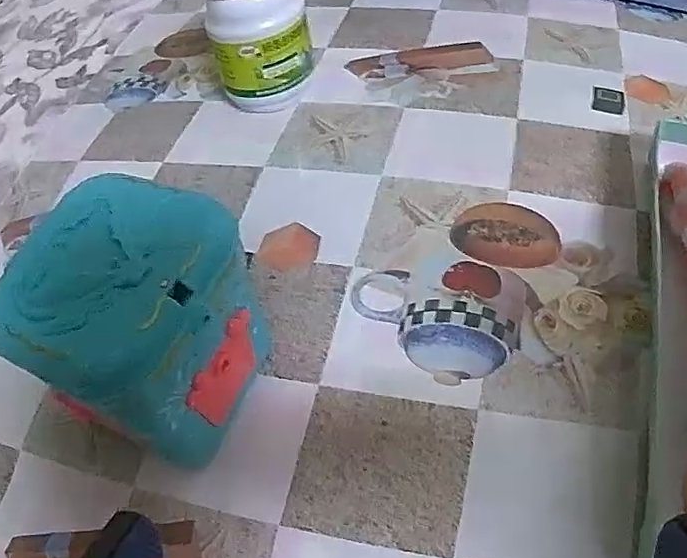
Input: I'm trying to figure out if pixel (674, 97) or pixel (448, 454) is closer to the camera. Which?
Output: That would be pixel (448, 454).
Input: Am I right that pixel (596, 337) is closer to the camera than pixel (114, 269), or not?
Output: no
Input: Calculate the distance from pixel (114, 269) to pixel (38, 549).
Output: That's roughly 134 mm.
Input: What depth would a depth sensor at the camera report for pixel (679, 57)?
Output: Looks like 364 mm.
Input: What distance separates pixel (38, 549) from the camera?
Output: Its depth is about 221 mm.
